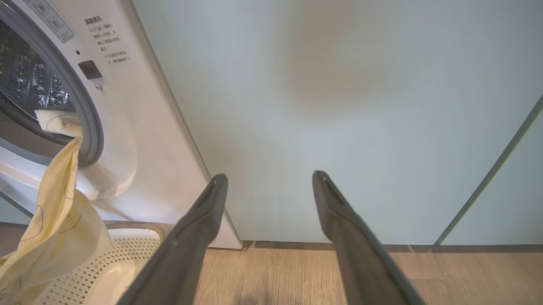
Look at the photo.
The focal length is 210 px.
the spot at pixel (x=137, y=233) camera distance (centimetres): 47
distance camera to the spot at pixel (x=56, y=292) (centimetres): 44
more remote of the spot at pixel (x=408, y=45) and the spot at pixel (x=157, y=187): spot at pixel (x=157, y=187)
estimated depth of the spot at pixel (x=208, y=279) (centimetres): 50
